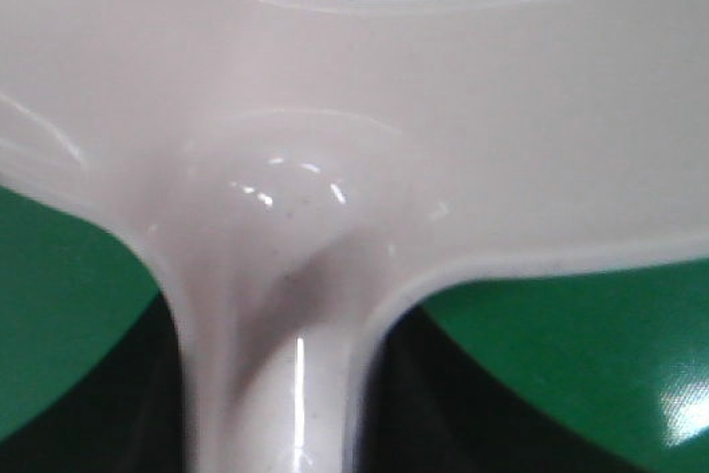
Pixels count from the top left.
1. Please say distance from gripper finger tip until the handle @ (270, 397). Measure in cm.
approx 1.8cm
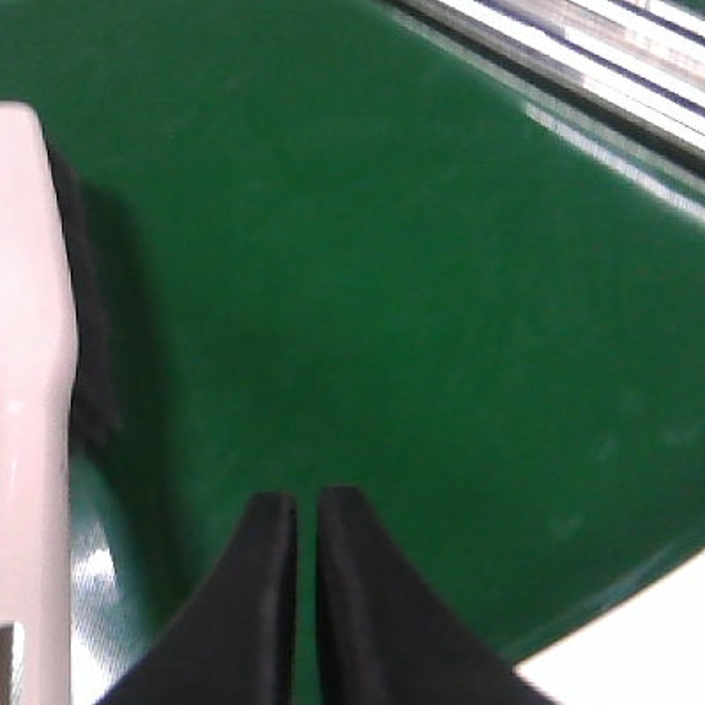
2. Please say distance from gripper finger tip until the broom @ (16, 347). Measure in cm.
approx 19.0cm
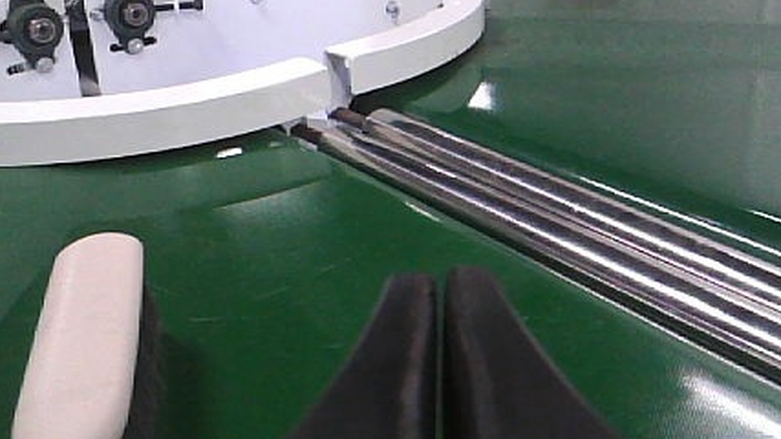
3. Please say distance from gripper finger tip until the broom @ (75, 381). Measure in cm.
approx 23.5cm
